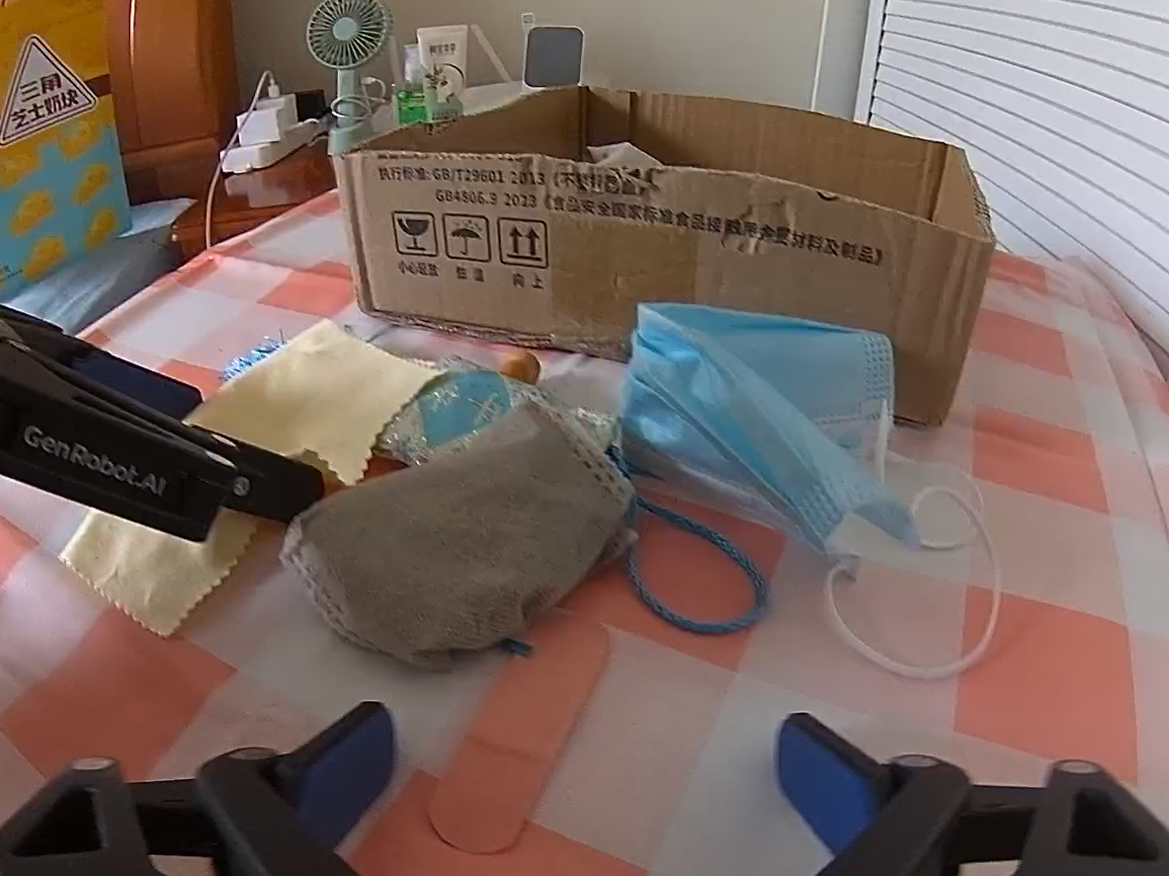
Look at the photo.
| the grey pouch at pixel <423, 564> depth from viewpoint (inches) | 6.7 |
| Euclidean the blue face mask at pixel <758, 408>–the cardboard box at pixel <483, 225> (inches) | 5.8 |
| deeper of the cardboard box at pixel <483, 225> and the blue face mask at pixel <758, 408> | cardboard box |
